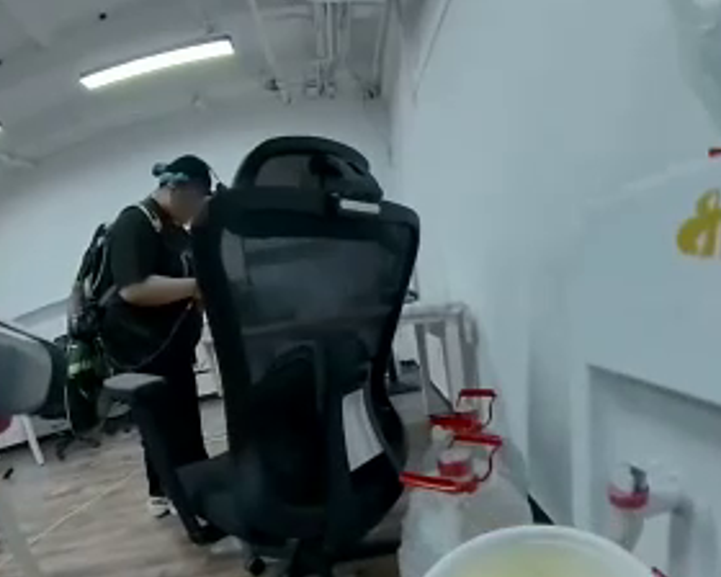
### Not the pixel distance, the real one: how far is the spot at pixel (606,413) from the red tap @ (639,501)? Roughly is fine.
My estimate is 67 mm.

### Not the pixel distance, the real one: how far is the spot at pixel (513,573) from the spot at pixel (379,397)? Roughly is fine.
My estimate is 783 mm.

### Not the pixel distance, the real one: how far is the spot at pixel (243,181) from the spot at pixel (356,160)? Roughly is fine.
My estimate is 197 mm.

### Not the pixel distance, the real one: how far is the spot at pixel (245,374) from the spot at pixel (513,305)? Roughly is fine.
My estimate is 670 mm.

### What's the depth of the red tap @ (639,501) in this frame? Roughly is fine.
It's about 148 mm away.

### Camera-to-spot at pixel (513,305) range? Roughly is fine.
Depth: 988 mm.

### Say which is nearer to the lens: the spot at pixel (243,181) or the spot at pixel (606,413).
The closer one is the spot at pixel (606,413).

